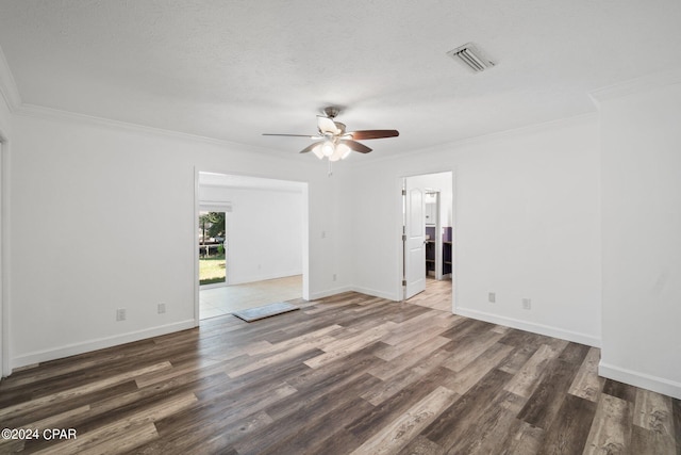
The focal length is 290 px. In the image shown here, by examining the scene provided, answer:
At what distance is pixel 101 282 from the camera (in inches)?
131

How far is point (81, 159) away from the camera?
3.20 meters

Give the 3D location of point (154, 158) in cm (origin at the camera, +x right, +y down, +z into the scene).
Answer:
(-232, -86, 366)

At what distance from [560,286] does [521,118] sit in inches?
80.0

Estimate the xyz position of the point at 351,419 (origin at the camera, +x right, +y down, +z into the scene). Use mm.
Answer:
(81, 1380, 2109)

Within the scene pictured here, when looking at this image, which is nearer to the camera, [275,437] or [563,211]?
[275,437]

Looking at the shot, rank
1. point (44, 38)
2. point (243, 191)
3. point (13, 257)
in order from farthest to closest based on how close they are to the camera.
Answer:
point (243, 191) > point (13, 257) > point (44, 38)

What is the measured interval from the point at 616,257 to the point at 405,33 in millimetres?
2656

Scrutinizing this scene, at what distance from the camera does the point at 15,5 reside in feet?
5.09

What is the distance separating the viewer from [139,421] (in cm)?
209

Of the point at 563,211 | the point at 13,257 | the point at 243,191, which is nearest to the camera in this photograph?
the point at 13,257

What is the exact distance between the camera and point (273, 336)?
12.1 ft

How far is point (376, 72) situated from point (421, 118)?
1.22 meters

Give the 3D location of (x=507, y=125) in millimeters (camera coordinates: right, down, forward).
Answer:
(2036, -1249, 3578)

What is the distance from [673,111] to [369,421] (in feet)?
11.3

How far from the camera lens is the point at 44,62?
2109mm

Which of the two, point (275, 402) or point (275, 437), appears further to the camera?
point (275, 402)

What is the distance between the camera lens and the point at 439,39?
1877 millimetres

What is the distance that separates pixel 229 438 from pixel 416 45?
2861mm

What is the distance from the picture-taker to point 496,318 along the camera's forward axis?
404 centimetres

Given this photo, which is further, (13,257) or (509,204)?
(509,204)

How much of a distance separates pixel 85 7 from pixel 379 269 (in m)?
4.90

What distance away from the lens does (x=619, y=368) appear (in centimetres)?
259
